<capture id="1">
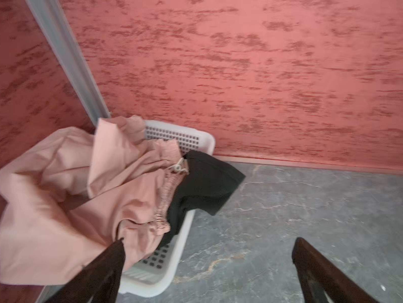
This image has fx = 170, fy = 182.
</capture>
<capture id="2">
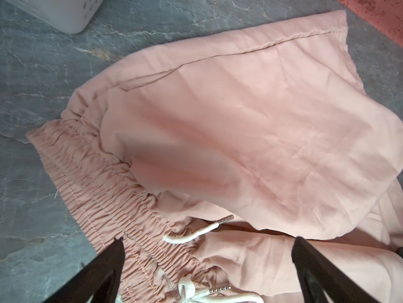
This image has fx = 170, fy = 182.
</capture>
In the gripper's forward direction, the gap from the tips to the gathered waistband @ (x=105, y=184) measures 6.6 cm.
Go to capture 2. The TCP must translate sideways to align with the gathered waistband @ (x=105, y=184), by 9.3 cm to the left.
